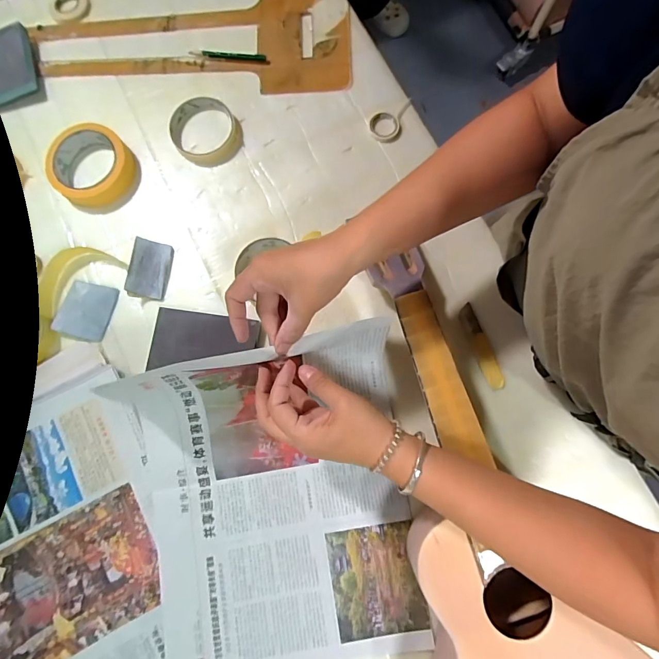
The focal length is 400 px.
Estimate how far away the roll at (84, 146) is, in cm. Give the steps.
Edges: (44, 168), (139, 169)
True size across the line of sight ≈ 11.7 cm
Size in pixels = √((139 − 44)² + (169 − 168)²) = 95 px
Distance = focal length × true size / size in pixels = 400 × 11.7 / 95 = 49.3 cm
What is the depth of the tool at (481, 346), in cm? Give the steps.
Edges: (464, 305), (499, 390)
True size across the line of sight ≈ 10.5 cm
Size in pixels = √((499 − 464)² + (390 − 305)²) = 92 px
Distance = focal length × true size / size in pixels = 400 × 10.5 / 92 = 45.7 cm
